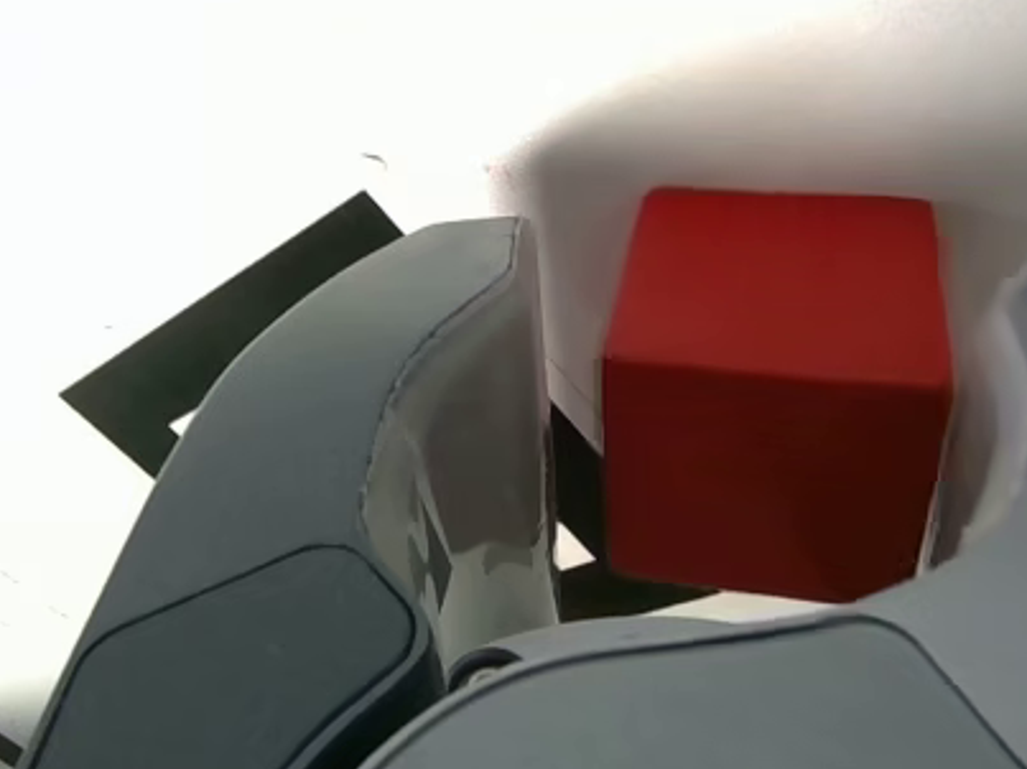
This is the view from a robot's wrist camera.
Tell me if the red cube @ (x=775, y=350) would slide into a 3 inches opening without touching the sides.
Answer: Yes
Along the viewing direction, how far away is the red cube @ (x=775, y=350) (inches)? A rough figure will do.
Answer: 5
